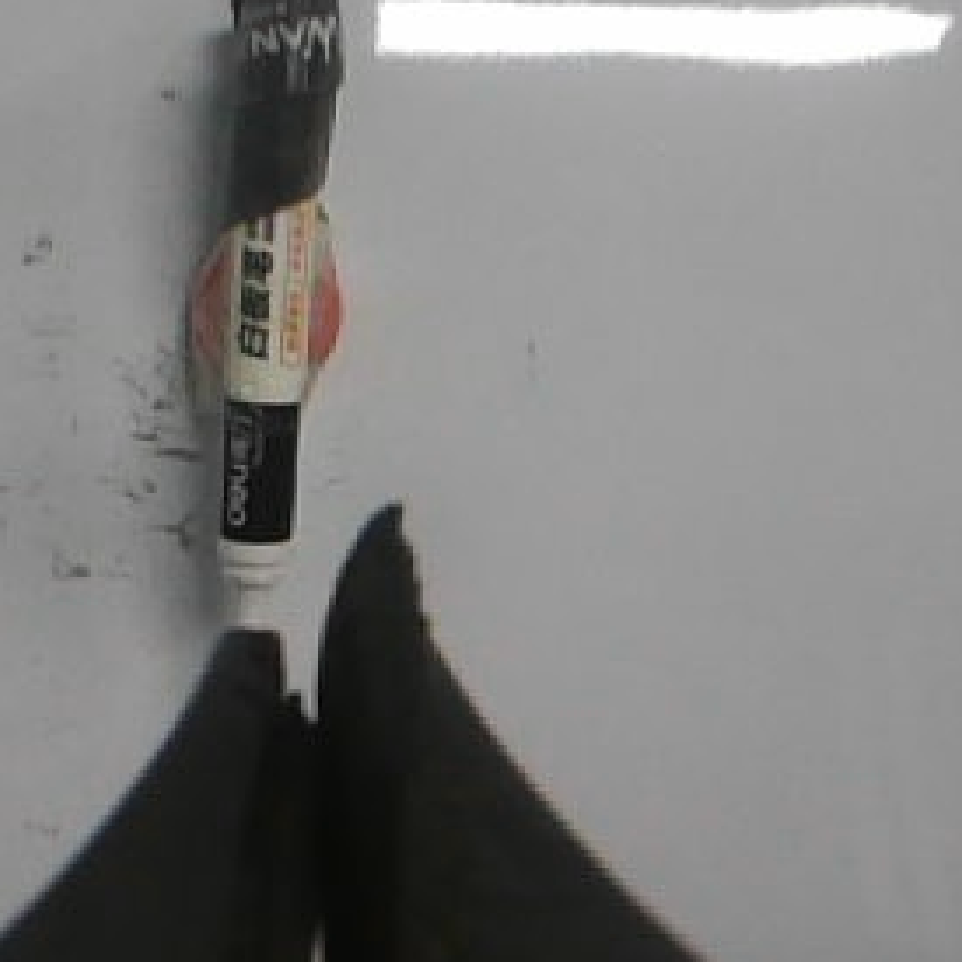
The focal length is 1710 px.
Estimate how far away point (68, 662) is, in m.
0.357
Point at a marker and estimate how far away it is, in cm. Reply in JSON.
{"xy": [271, 264], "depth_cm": 31.9}
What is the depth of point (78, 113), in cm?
33.8
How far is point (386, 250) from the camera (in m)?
0.346
